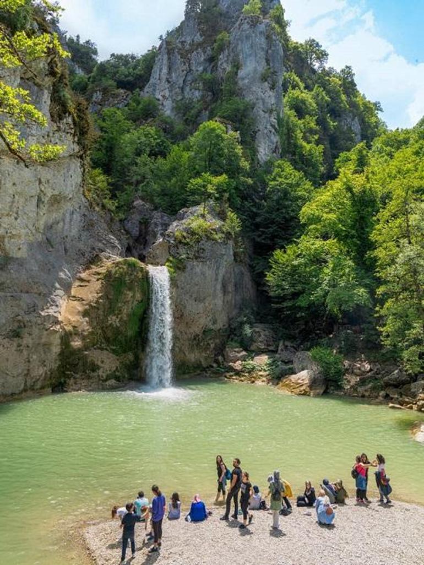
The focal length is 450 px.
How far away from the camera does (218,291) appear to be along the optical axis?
33.9 meters

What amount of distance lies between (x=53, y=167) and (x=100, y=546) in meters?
22.9

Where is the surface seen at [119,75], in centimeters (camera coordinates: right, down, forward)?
(-1330, -2964, 6506)

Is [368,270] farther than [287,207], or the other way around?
[287,207]

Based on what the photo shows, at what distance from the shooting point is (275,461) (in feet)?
47.9

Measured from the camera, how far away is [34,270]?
25.1 metres

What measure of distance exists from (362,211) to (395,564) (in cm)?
2710

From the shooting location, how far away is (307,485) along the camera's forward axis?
450 inches

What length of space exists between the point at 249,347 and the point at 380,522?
22012 millimetres

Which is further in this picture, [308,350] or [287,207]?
[287,207]

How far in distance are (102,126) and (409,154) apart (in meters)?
31.5

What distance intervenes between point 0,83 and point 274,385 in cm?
2341

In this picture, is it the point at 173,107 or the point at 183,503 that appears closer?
the point at 183,503

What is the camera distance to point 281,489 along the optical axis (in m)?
10.2

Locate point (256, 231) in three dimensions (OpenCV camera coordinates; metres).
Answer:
(4.02, -4.61, 40.62)

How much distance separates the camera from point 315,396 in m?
25.4

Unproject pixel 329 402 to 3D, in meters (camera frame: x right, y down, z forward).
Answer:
(6.14, 6.31, 23.81)

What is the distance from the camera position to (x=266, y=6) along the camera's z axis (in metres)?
69.9

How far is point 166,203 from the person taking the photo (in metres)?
40.8

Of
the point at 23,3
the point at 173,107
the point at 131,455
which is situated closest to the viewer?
the point at 23,3

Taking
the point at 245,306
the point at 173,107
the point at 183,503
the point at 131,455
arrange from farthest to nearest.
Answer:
the point at 173,107, the point at 245,306, the point at 131,455, the point at 183,503

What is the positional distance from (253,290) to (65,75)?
842 inches

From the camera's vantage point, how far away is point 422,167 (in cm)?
3178
